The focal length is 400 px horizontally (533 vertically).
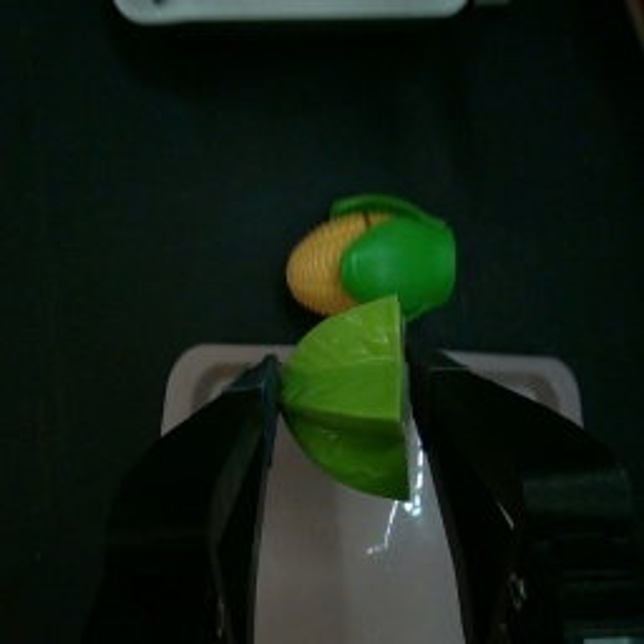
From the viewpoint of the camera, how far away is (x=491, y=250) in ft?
0.770

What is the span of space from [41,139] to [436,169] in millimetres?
220

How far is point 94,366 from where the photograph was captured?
19.9 cm

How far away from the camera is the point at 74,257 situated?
0.203 meters

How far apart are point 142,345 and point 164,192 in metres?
0.063

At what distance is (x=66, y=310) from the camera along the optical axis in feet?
0.656

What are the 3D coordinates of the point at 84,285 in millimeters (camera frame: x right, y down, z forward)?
(-124, -13, 203)

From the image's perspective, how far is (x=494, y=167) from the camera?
24.1 cm

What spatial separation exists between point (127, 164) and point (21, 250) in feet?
0.203

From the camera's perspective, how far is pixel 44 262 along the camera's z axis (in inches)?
7.92

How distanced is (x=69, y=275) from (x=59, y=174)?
42 mm

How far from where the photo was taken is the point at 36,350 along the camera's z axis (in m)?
0.196

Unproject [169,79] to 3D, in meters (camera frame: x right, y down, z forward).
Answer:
(-0.088, -0.102, 0.223)

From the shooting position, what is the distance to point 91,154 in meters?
0.211

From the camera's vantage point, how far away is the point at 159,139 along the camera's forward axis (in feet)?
0.712

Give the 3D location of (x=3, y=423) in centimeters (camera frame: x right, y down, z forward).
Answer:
(-15.6, 3.8, 19.0)

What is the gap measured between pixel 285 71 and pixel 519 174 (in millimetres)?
151

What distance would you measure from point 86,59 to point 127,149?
0.155 feet
